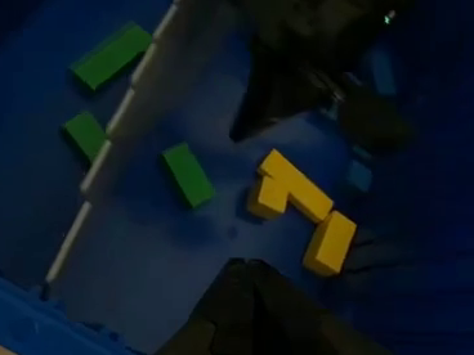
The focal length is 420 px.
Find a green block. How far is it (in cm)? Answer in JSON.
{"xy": [126, 44], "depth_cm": 41.2}
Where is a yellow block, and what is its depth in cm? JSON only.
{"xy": [325, 257], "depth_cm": 41.5}
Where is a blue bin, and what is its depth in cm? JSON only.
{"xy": [107, 256], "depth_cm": 36.5}
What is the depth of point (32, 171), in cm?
36.0
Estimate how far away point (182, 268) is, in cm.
38.7
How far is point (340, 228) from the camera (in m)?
0.431
